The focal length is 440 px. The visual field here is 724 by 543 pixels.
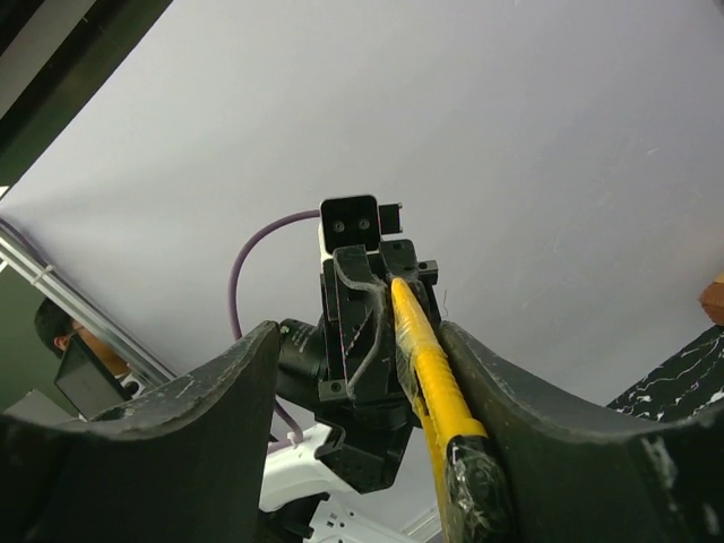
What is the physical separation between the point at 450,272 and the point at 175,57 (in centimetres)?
52.7

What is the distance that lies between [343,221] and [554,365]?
604 millimetres

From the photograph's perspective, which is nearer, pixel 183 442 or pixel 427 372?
pixel 183 442

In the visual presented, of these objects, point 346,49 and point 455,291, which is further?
point 455,291

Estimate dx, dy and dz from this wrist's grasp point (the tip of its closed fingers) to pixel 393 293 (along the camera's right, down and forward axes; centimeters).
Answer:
(1.2, -1.2, 2.9)

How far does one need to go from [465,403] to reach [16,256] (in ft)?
2.793

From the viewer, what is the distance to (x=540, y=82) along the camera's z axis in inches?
25.46

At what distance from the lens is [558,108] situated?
656mm

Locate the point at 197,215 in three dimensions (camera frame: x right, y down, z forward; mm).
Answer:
(-268, -97, 701)

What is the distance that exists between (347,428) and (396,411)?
61mm

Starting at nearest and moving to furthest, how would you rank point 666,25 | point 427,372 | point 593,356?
point 427,372
point 666,25
point 593,356

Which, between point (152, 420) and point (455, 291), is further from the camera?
point (455, 291)

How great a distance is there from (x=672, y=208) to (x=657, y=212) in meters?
0.024

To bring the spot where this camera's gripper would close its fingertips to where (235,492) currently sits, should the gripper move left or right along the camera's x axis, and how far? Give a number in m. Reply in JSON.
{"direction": "left", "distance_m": 0.026}

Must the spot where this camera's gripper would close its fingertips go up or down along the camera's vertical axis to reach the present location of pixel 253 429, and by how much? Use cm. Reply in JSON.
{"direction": "down", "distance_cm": 1.9}

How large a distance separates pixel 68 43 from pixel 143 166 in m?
1.566

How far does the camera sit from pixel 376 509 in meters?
0.861

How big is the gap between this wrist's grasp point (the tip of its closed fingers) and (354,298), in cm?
11.0

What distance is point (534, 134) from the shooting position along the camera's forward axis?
2.187ft

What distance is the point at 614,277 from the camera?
0.728 m

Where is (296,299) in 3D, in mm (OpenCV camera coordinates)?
(-116, 38, 742)

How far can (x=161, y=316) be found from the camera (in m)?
0.749

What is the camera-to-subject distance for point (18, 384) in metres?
1.724

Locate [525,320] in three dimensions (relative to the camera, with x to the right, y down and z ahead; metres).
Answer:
(0.269, 0.075, 0.749)

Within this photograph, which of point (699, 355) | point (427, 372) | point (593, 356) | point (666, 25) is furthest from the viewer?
point (593, 356)

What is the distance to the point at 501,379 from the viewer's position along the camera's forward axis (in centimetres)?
9.2

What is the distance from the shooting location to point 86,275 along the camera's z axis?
730 millimetres
